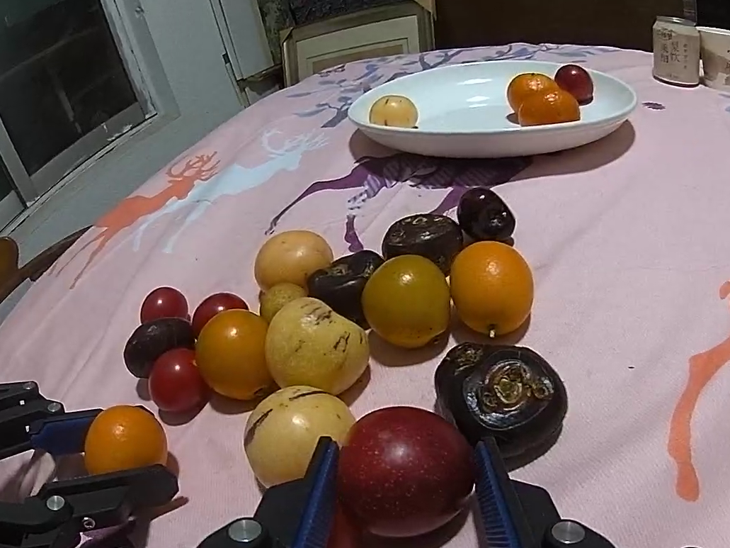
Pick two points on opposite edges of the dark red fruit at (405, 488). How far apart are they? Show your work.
True size ≈ 3.7 cm
Opposite edges: (405, 406), (405, 536)
Apparent size = 536 − 406 = 130 px
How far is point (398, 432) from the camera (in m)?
0.115
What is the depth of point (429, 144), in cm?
28.0
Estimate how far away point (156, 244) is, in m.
0.317
